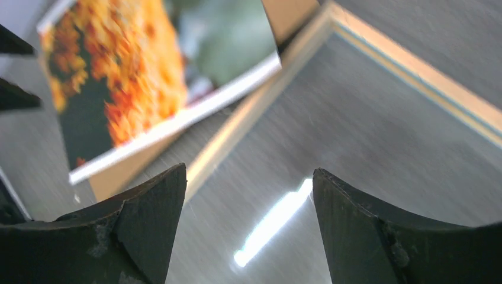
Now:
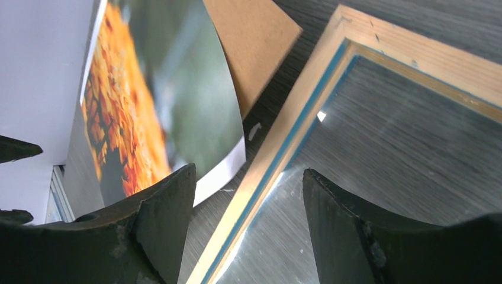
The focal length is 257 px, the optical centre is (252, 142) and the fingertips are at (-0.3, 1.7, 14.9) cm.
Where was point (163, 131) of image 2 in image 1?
[185, 58]
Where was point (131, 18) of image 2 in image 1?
out of view
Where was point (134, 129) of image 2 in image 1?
[141, 57]
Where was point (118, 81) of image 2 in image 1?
[126, 14]
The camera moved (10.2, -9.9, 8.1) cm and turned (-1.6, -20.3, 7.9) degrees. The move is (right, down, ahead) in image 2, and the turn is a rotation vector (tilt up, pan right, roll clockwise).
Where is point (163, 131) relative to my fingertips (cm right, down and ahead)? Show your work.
In image 1: (185, 58)
Lens distortion: small
Corrected for the turn = (185, 58) rotated by (1.6, 20.3, -7.9) degrees = (266, 57)
Disparity in x = 266 − 163 = 103 px
Pixels from centre = 266 − 252 = 14 px
Depth = (focal length × move right − pixels from centre × move ahead) ÷ disparity = (257 × 10.2 − 14 × 8.1) ÷ 103 = (2621.4 − 113.4) ÷ 103 = 2508 ÷ 103 = 24.3 cm
Right of the camera = (x − centre x) × depth ÷ focal length = (163 − 252) × 24.3 ÷ 257 = -8.4 cm
Down from the camera = (y − centre y) × depth ÷ focal length = (131 − 142) × 24.3 ÷ 257 = -1.0 cm
Offset = (right, down, depth) − fingertips = (-8.4, -1.0, 24.3) − (-0.3, 1.7, 14.9) = (-8.1, -2.7, 9.4) cm
Would the fingertips close on that exact spot? no
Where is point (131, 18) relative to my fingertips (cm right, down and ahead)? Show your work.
In image 1: out of view, so can't triangulate
Depth ≈ 27.2 cm
Right of the camera ≈ -13.0 cm
Down from the camera ≈ -13.3 cm
Offset = (right, down, depth) − fingertips = (-13.0, -13.3, 27.2) − (-0.3, 1.7, 14.9) = (-12.7, -15.0, 12.3) cm
Would the fingertips close on that exact spot? no
